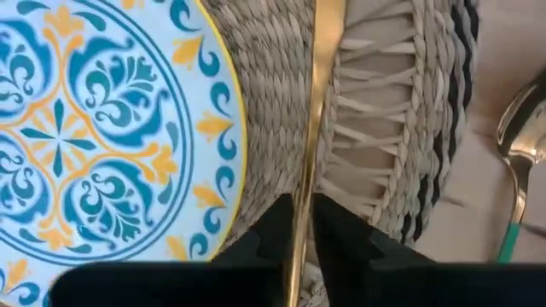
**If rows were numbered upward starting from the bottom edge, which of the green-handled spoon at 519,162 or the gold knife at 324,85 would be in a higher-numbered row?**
the gold knife

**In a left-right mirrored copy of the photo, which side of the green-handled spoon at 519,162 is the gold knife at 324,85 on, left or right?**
right

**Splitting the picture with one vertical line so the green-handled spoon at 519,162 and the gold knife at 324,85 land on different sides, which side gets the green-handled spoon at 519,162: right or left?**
right

